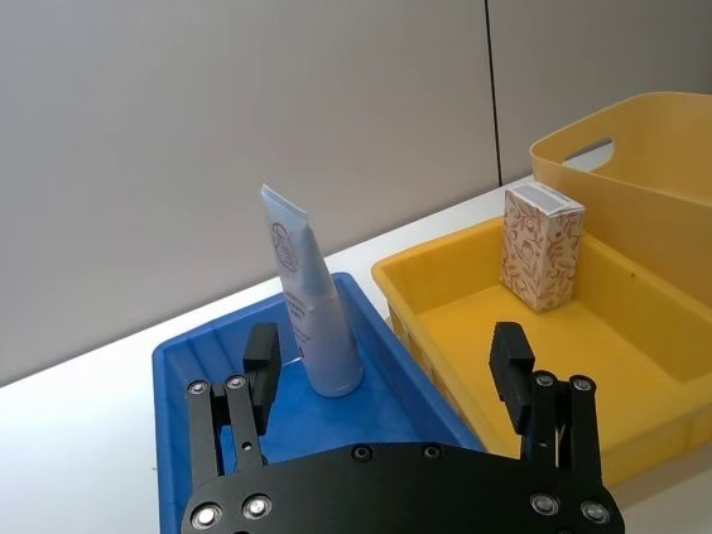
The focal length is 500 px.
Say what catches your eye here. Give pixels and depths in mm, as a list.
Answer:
- tube [312,309]: 322 mm

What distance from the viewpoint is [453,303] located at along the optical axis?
449 millimetres

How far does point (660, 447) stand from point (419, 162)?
1.238 feet

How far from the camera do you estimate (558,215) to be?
1.191 feet

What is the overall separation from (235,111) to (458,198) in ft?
0.98

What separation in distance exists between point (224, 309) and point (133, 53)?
24.6 centimetres

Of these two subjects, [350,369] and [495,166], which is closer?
[350,369]

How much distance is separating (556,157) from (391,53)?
0.19 meters

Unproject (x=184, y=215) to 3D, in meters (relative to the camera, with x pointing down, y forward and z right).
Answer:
(-0.049, 0.473, -0.161)

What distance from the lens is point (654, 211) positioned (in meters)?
0.35

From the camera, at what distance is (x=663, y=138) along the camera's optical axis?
1.704 ft

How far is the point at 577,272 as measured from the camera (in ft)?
1.33

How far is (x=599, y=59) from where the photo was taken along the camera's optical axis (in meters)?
0.63

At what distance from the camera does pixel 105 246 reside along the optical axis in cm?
45.5

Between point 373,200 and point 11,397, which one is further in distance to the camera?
point 373,200

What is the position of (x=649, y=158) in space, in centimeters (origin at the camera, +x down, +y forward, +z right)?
(-12.0, 54.0, 32.4)

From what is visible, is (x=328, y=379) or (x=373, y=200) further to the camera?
(x=373, y=200)

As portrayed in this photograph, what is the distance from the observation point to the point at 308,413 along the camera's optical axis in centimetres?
37.1
